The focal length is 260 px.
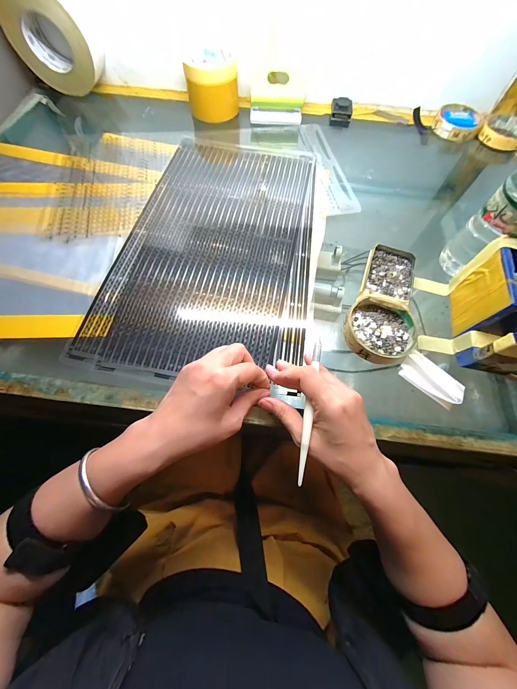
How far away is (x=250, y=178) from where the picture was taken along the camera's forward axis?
428 mm

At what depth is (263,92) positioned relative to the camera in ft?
1.550

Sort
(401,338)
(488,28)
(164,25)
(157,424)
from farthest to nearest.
(164,25) > (488,28) > (401,338) > (157,424)

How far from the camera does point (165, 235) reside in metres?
0.374

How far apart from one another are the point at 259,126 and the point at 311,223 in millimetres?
298

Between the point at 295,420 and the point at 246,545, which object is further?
the point at 246,545

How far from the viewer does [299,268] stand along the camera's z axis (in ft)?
1.166

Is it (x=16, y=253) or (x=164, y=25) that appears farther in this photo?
(x=164, y=25)

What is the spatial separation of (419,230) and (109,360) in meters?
0.872

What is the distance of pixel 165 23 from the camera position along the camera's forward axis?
50.9cm

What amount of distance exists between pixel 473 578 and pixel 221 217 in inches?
19.94

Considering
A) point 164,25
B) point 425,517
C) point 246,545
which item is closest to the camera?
point 425,517

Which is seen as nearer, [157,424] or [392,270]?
[157,424]

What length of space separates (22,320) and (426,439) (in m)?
0.683

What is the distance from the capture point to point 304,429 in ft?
0.794

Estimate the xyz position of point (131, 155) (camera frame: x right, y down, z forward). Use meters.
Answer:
(-0.220, -0.328, 0.447)

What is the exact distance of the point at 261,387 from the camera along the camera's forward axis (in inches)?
10.56

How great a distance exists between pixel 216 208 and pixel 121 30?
44.8 centimetres

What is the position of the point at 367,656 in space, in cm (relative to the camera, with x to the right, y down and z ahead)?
(9.0, 25.7, 21.2)

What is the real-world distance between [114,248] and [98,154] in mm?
246

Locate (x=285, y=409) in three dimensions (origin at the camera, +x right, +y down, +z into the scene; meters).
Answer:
(0.028, 0.067, 0.263)

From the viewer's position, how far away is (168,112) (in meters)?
0.617

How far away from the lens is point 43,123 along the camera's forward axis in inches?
21.76
